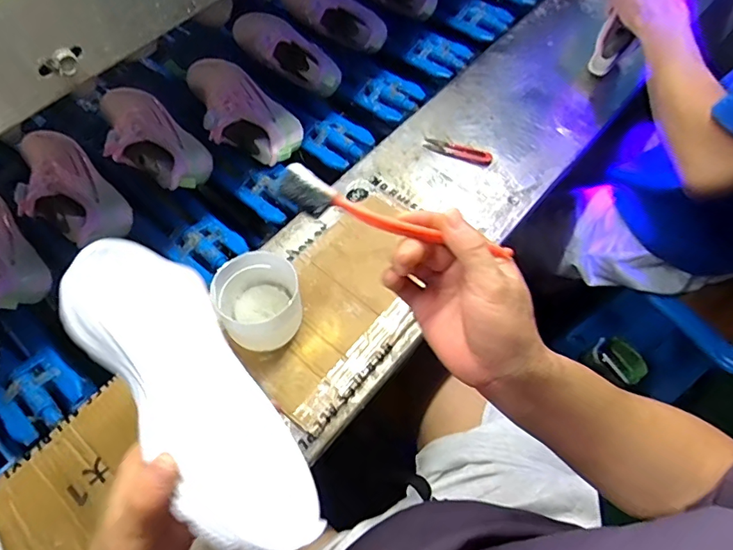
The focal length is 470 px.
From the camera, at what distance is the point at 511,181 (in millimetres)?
697

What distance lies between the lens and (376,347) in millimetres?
561

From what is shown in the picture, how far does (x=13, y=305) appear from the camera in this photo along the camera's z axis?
21.94 inches

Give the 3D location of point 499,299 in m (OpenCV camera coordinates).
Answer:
(0.086, 0.017, 0.319)

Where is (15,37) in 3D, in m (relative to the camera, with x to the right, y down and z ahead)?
(-0.224, -0.151, 0.286)

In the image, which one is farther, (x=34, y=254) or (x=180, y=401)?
(x=34, y=254)

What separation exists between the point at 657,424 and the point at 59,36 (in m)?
0.509

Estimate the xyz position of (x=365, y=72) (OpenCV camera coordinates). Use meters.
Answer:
(-0.005, -0.356, 0.840)

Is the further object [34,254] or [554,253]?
[554,253]

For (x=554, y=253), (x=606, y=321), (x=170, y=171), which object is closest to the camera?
(x=170, y=171)

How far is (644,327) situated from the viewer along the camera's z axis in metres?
1.066

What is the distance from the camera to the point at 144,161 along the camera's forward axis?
66.5cm

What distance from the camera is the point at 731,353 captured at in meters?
0.837

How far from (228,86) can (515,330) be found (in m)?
0.616

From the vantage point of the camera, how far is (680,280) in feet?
2.798

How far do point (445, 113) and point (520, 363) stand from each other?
52.8 cm

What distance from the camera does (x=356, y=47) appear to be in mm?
841

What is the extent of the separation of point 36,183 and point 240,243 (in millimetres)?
288

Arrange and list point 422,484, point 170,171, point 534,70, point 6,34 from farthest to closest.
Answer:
point 534,70 → point 170,171 → point 422,484 → point 6,34

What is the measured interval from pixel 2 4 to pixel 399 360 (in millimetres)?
474

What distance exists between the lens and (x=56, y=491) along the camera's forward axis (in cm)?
46.6

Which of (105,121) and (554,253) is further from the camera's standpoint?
(554,253)

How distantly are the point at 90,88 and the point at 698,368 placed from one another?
4.294ft
